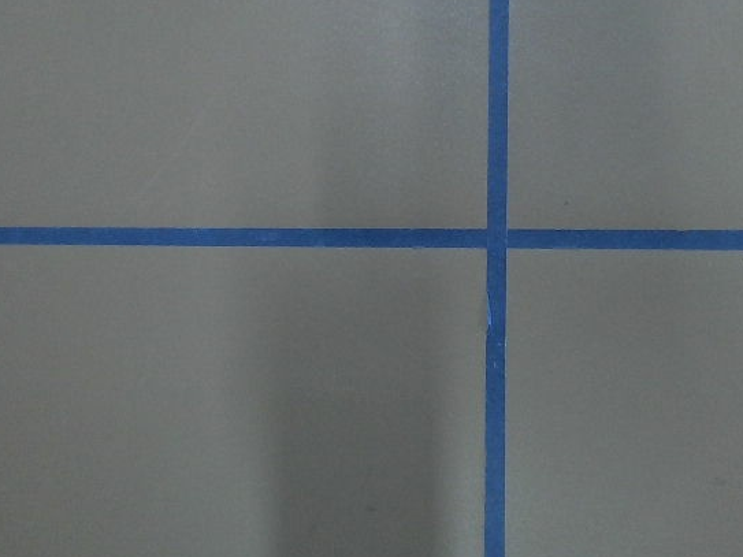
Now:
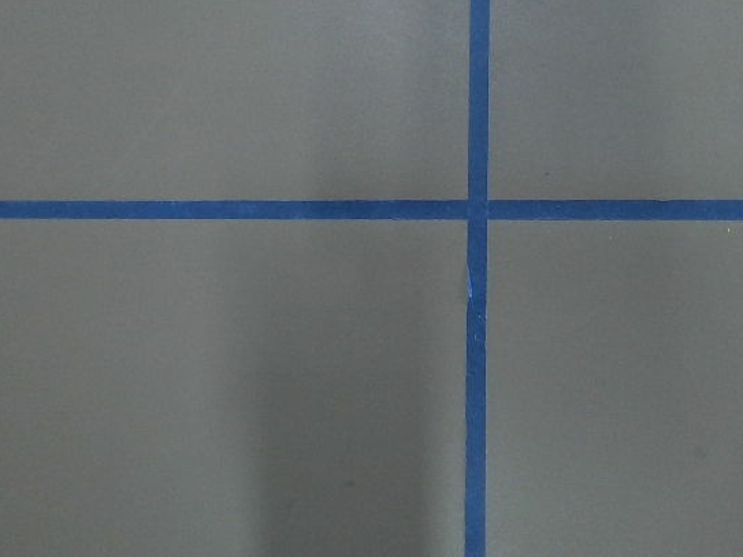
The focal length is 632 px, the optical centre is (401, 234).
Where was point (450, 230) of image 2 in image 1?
[470, 259]
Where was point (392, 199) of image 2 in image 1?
[412, 227]
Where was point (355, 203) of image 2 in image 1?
[375, 231]
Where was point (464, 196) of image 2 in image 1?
[483, 225]
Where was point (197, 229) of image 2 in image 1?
[219, 256]
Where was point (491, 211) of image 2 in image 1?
[510, 240]
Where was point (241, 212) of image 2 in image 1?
[263, 240]
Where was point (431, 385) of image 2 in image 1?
[451, 411]
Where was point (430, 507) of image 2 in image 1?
[450, 531]
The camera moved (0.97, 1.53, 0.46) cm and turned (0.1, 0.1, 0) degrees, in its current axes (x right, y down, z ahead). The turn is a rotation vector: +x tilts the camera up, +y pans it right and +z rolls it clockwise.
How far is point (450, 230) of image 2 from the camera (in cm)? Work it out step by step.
In image 1: (470, 259)
Lens distortion: small
With the camera's turn undone = (470, 259) rotated by (-0.1, -0.1, 0) degrees = (469, 260)
Disparity in y = 260 − 230 = 30 px
Pixels from centre = 260 − 234 = 26 px
Depth = (focal length × move down − pixels from centre × move ahead) / disparity = (632 × 1.53 − 26 × 0.46) / 30 = (966.96 − 11.96) / 30 = 955 / 30 = 31.8 cm
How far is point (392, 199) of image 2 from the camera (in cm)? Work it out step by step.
In image 1: (412, 227)
Lens distortion: small
With the camera's turn undone = (412, 227) rotated by (-0.1, -0.1, 0) degrees = (411, 228)
Disparity in y = 228 − 199 = 29 px
Pixels from centre = 228 − 234 = -6 px
Depth = (focal length × move down − pixels from centre × move ahead) / disparity = (632 × 1.53 − (-6) × 0.46) / 29 = (966.96 − (-2.76)) / 29 = 969.72 / 29 = 33.4 cm
